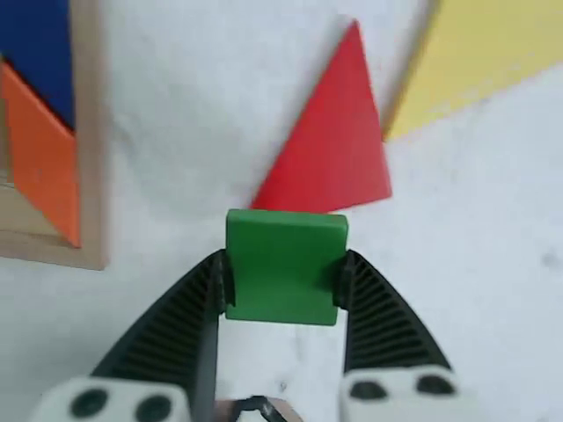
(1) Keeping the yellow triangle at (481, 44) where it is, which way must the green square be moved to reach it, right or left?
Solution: right
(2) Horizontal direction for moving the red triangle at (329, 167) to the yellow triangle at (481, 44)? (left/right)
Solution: right
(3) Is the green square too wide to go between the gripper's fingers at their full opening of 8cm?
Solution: no
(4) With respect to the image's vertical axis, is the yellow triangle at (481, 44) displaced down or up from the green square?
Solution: up
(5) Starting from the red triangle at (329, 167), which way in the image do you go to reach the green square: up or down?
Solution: down
